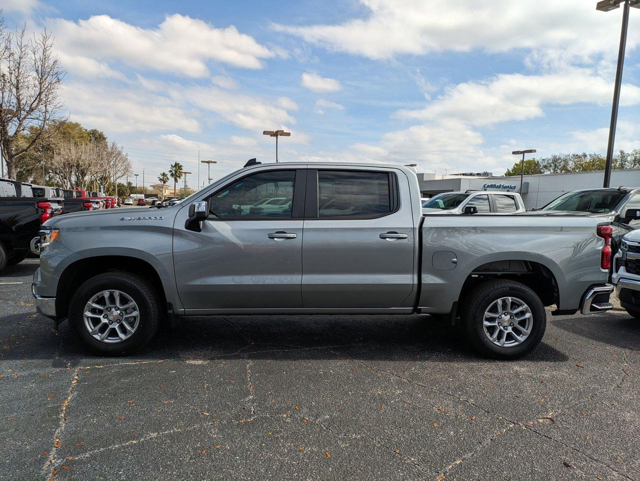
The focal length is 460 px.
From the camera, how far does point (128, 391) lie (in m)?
3.67

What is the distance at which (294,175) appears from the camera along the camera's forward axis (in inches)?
181

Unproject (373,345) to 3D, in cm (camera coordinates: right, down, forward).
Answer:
(58, 115, 500)

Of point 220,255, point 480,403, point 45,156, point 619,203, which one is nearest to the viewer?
point 480,403

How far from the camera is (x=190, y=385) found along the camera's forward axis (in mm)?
3820

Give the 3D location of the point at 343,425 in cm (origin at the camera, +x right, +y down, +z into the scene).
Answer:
(16, 129, 319)

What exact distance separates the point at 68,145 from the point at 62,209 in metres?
53.1

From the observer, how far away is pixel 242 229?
4.39 metres

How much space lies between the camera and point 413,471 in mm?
2676

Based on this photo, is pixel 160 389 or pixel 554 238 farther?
pixel 554 238

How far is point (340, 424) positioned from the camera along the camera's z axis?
3209 mm

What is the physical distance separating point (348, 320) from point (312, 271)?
1895 mm

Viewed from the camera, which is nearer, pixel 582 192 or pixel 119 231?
pixel 119 231

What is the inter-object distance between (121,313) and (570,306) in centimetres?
444

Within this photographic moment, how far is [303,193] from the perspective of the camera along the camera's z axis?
4.54m

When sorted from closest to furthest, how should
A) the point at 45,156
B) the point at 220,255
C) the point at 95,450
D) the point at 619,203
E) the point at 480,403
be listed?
the point at 95,450 < the point at 480,403 < the point at 220,255 < the point at 619,203 < the point at 45,156

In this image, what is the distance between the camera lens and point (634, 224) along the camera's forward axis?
7828 millimetres

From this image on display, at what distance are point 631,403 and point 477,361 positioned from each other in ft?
4.25

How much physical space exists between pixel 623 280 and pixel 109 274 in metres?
5.96

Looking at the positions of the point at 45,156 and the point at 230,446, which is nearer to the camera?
the point at 230,446

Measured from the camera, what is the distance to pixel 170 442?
2939mm

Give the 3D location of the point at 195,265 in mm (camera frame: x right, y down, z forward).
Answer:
(-1189, 239, 4375)

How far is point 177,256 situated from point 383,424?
2.43 meters
